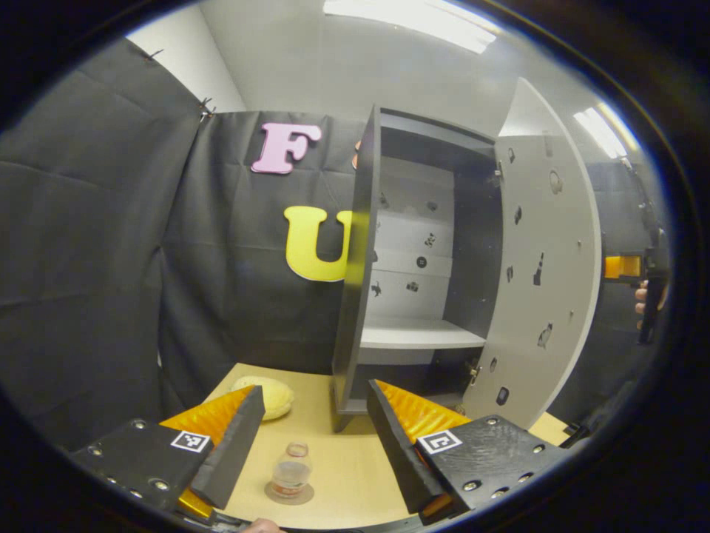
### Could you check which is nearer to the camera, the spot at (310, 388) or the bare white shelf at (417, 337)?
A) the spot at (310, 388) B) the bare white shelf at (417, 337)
B

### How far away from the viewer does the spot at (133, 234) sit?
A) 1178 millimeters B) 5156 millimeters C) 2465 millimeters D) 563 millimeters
D

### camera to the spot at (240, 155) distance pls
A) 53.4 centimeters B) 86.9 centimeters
B

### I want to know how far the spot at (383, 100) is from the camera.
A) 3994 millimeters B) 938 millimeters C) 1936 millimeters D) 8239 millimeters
C

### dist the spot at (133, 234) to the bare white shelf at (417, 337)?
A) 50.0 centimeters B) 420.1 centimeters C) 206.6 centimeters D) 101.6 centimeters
D

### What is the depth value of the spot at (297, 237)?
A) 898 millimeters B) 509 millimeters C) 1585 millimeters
A

